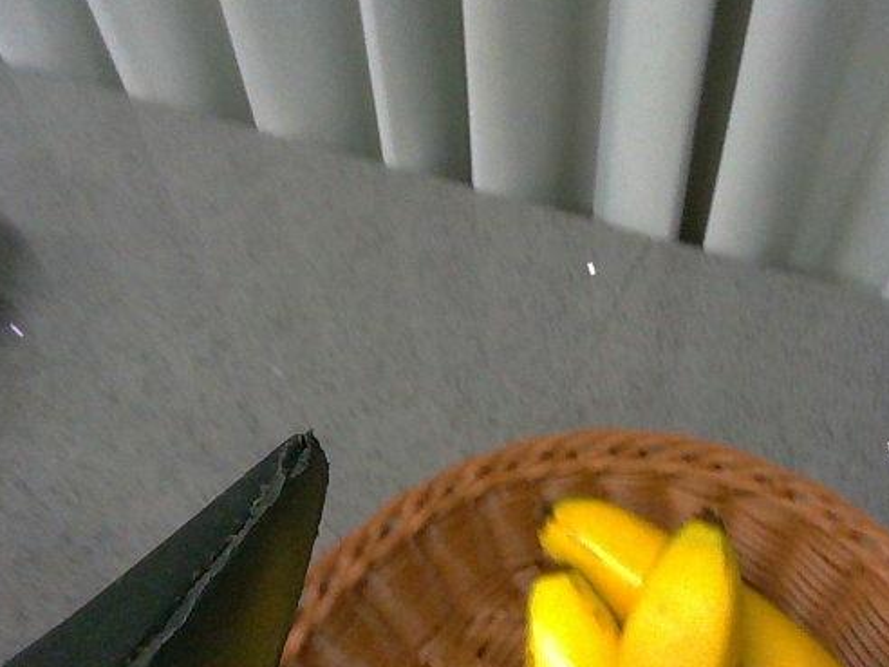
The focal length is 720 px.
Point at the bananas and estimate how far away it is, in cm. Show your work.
Pixel: (671, 629)
Edge pixels: (633, 609), (740, 637)
Size in pixels = √((740 - 633)² + (637 - 609)²) = 111 px
Actual size ≈ 3.3 cm
Distance from the camera = focal length · actual size / size in pixels = 720 · 3.3 / 111 = 21.4 cm
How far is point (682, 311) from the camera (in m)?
0.435
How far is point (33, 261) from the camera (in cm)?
46.3
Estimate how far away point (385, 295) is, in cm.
44.3
